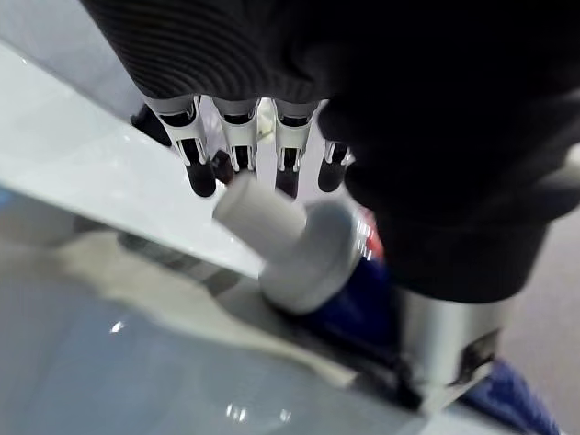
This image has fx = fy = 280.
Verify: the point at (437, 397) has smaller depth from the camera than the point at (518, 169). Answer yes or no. No
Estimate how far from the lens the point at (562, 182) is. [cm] 9.5 centimetres
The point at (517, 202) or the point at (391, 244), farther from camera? The point at (391, 244)
